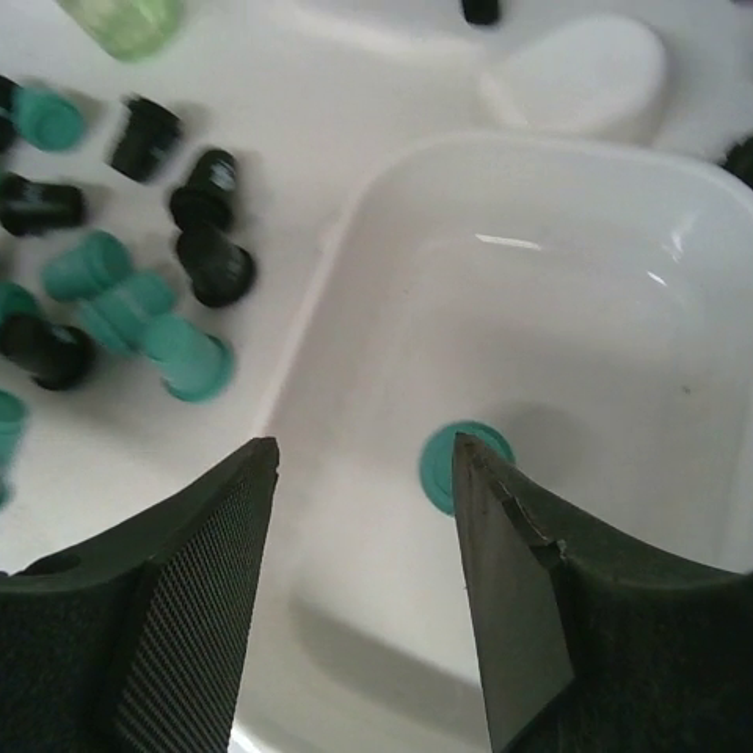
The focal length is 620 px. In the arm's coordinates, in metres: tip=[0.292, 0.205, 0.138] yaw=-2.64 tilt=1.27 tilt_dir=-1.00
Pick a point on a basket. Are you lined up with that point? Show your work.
Basket: pixel (642, 314)
Going straight down, the gripper lands at: (421, 533)
Offset right in the picture: about 0.104 m
Offset up in the picture: about 0.091 m
Picture right, in the arm's axes = (cos(yaw), sin(yaw)) = (cos(-2.64), sin(-2.64)) = (-0.877, -0.481)
Picture up, in the arm's axes = (-sin(yaw), cos(yaw)) = (0.481, -0.877)
Move = offset right * picture right + offset up * picture up = 0.104 * (-0.877, -0.481) + 0.091 * (0.481, -0.877) = (-0.047, -0.130) m
Target = tip + move = (0.292, 0.205) + (-0.047, -0.130) = (0.245, 0.075) m
Length of the move = sqrt((-0.047)^2 + (-0.130)^2) = 0.138 m
Lined up (within 0.02 m)? 0.138 >= 0.02, so no
